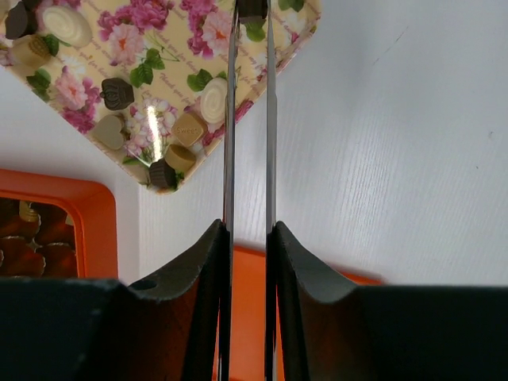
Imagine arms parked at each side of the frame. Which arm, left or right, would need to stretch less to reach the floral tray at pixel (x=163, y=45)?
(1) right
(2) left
(2) left
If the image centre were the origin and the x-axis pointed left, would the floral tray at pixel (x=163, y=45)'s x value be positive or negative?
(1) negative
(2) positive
(2) positive
